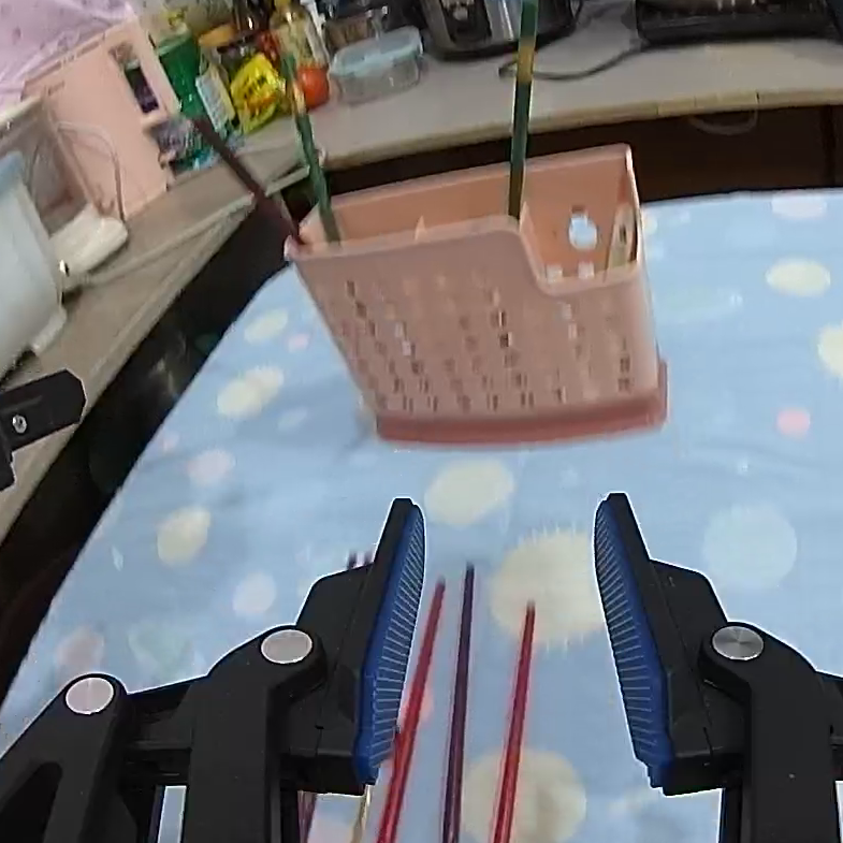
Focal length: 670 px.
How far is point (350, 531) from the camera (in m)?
0.375
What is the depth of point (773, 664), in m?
0.070
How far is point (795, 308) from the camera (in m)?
0.421
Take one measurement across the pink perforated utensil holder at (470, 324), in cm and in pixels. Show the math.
True size ~ 15.9 cm
Edge pixels: (454, 174), (499, 443)
Apparent size = sqrt((499 - 454)**2 + (443 - 174)**2) = 273 px
